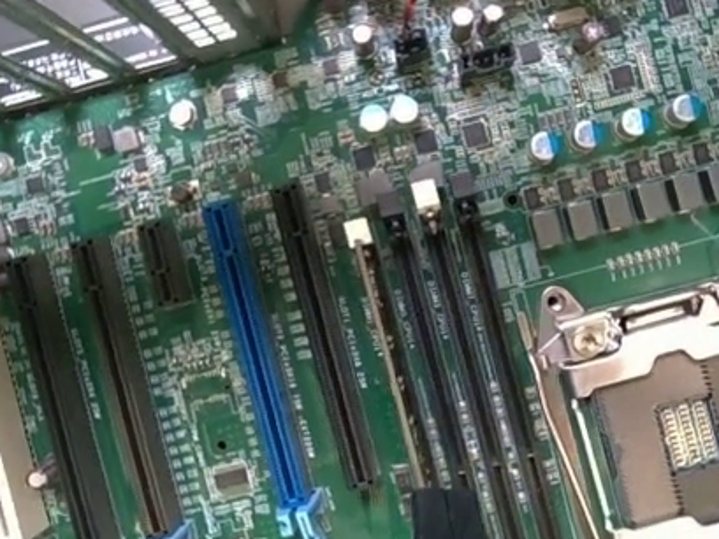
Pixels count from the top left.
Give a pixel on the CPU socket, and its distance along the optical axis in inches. (684, 425), 7.8 inches
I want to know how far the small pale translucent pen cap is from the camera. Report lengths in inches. Not in the image.
